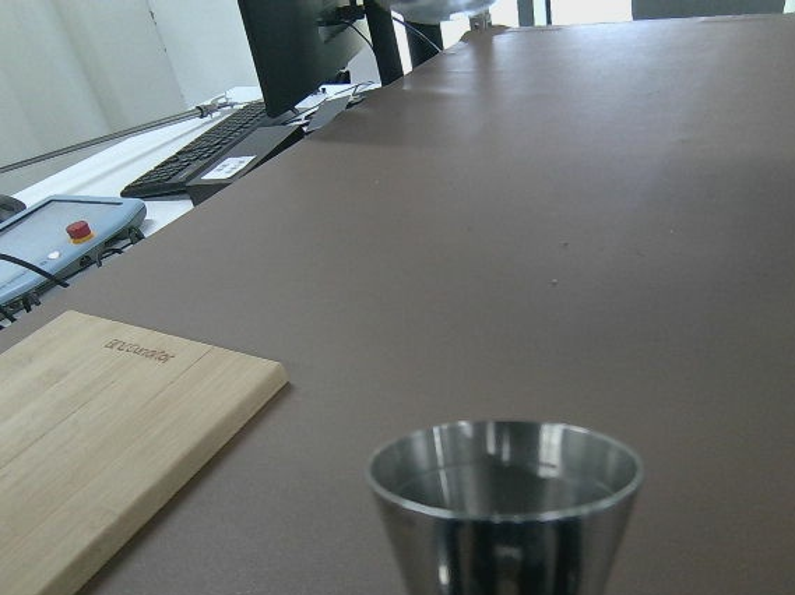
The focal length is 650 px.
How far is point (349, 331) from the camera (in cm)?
48.9
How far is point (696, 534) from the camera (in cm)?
30.6
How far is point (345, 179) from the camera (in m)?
0.74
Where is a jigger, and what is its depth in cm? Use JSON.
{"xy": [477, 495], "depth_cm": 13.3}
